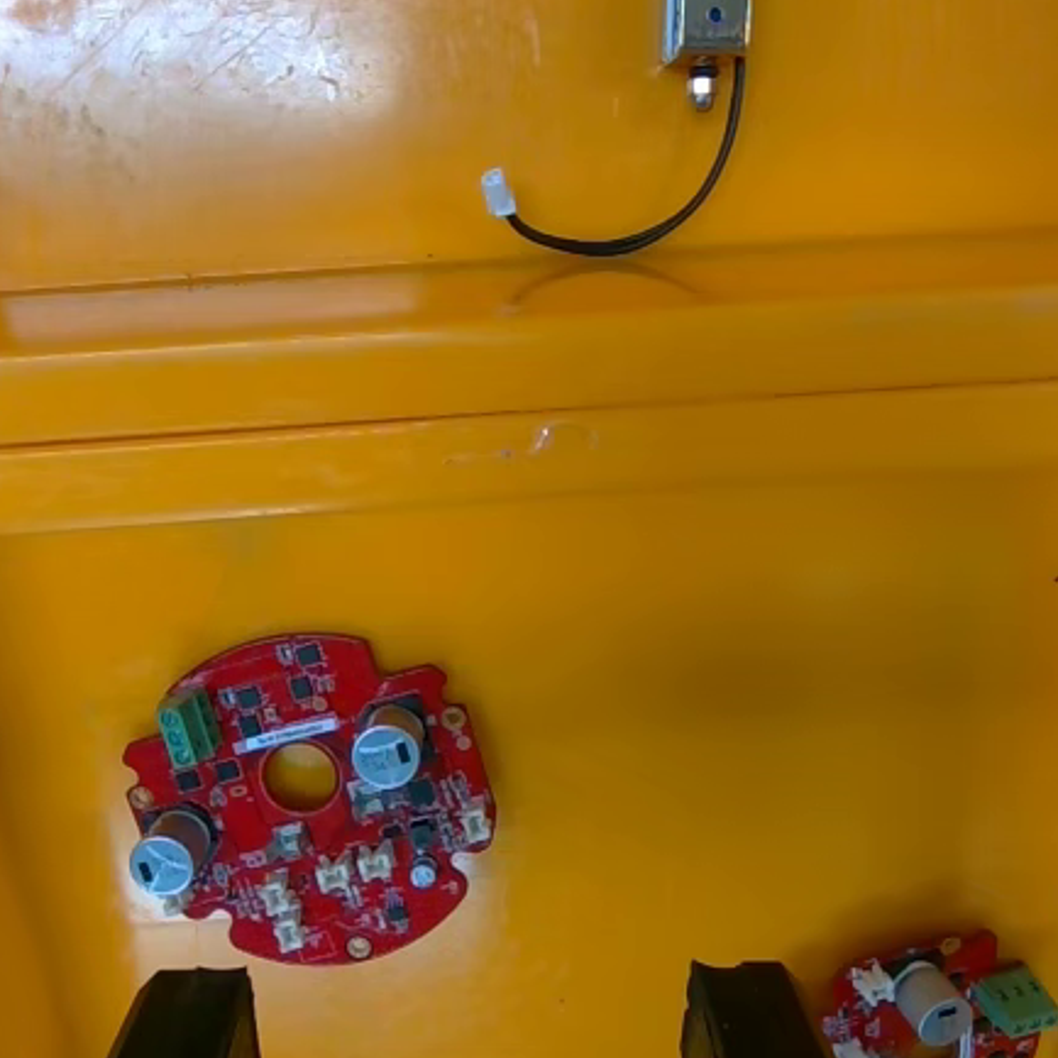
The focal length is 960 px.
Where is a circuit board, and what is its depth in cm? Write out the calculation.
Location: (360, 873)
Endpoints: (205, 836), (475, 744)
Size in pixels = sqrt((475 - 205)^2 + (836 - 744)^2) = 285 px
True size ≈ 7.4 cm
Depth = focal length * true size / size in pixels = 960 * 7.4 / 285 = 24.9 cm
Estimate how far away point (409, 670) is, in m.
0.240
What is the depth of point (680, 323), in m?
0.152
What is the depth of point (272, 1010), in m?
0.279
